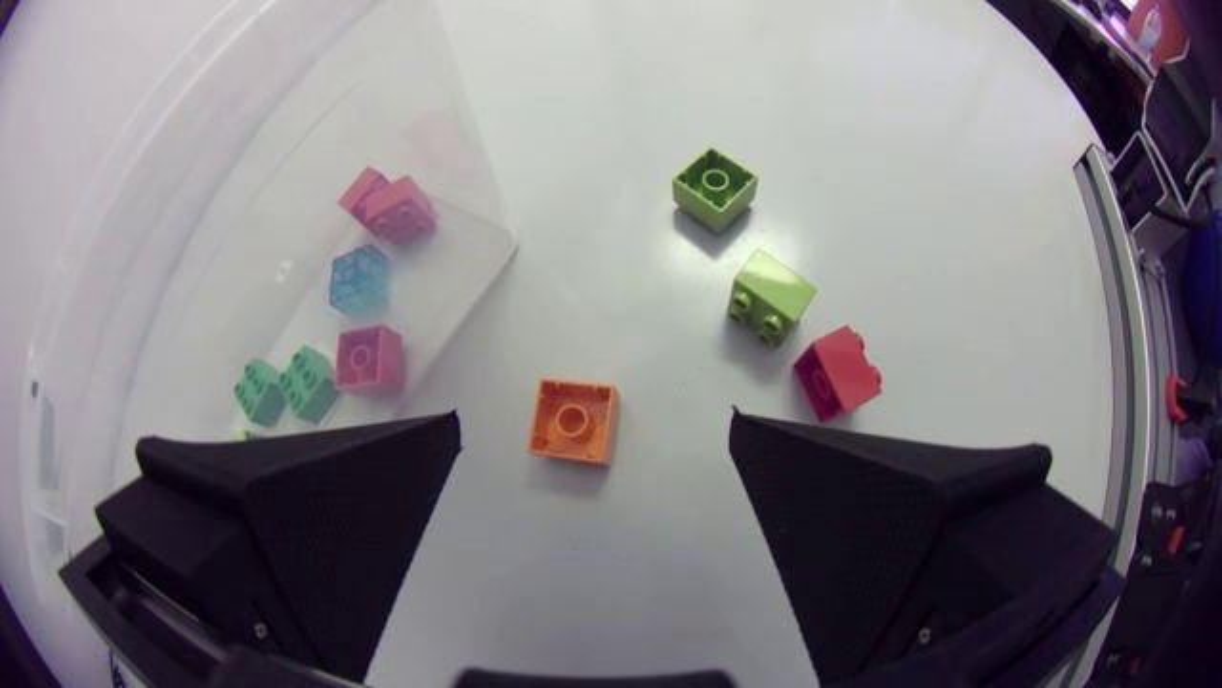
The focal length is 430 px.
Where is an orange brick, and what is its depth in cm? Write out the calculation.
Position in the image: (575, 404)
Edges: (568, 458), (579, 382)
Size in the image = √((579 - 568)² + (458 - 382)²) = 77 px
Actual size ≈ 3.2 cm
Distance = focal length · actual size / size in the image = 430 · 3.2 / 77 = 17.9 cm
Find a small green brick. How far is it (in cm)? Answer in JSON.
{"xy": [308, 379], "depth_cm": 14.0}
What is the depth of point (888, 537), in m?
0.045
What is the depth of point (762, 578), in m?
0.148
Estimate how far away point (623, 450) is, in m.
0.182
